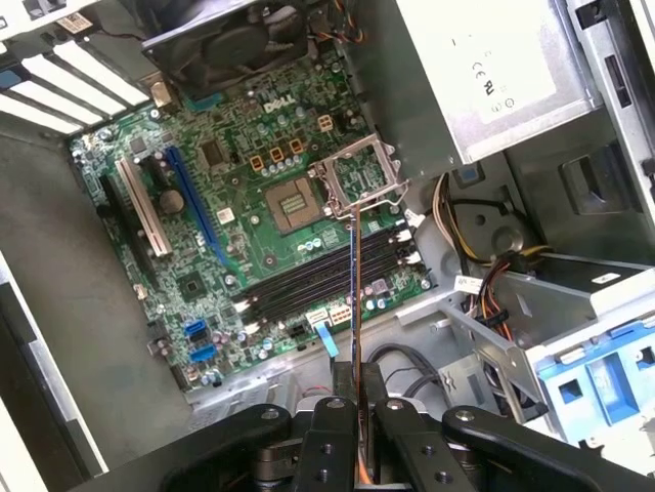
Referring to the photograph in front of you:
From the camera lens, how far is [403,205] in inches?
14.31

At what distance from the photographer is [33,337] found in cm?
20.2

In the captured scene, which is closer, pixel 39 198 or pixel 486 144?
pixel 486 144

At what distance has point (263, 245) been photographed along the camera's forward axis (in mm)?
355

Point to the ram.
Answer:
[353,306]

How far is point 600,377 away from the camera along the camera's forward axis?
218 mm

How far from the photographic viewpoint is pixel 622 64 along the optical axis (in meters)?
0.203

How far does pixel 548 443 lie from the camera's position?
9.5 centimetres

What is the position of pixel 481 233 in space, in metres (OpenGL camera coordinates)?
(0.140, 0.016, -0.370)

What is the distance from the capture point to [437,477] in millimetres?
82

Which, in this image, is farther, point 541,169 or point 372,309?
point 372,309

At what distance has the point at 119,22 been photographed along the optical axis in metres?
0.213

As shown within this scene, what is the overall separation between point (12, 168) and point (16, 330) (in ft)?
0.448

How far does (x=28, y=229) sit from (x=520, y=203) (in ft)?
1.280

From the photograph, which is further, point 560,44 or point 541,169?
point 541,169

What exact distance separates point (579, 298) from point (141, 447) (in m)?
0.302

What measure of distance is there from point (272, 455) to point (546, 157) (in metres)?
0.291

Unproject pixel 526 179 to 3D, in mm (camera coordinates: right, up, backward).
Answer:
(171, 61, -347)
